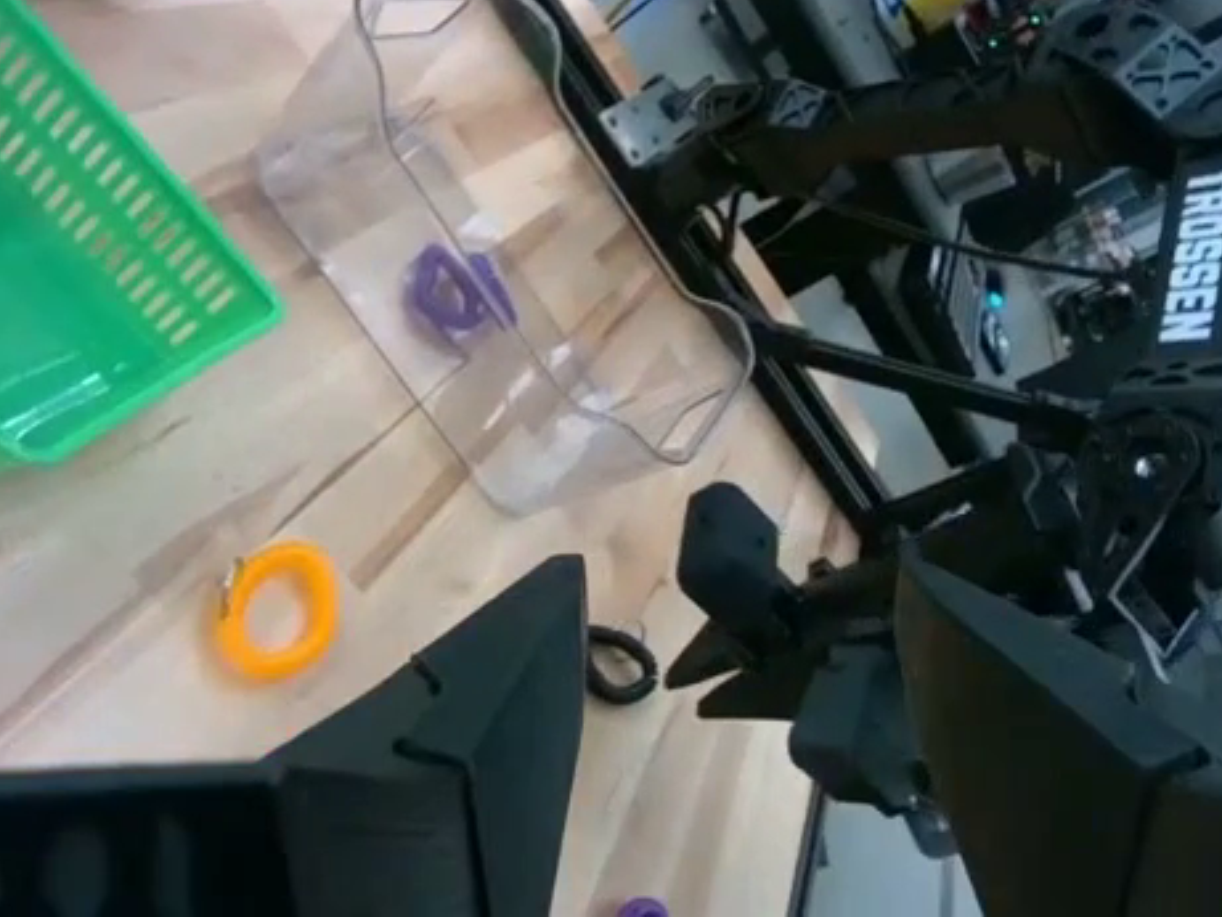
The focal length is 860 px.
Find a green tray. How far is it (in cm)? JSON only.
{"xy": [41, 284], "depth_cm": 32.0}
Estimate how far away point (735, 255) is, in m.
0.819
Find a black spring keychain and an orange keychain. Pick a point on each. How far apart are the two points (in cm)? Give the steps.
Black spring keychain: at (618, 640), depth: about 48.5 cm
Orange keychain: at (287, 557), depth: about 35.4 cm
Gap in the image plane: about 14.3 cm
Depth gap = 48.5 - 35.4 = 13.1 cm
Straight-line distance = sqrt(gap in the image plane^2 + depth gap^2) = sqrt(14.3^2 + 13.1^2) = 19.4 cm
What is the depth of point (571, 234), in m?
0.630
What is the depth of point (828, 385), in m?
0.844
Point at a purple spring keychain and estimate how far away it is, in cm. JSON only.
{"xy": [441, 284], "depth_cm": 46.0}
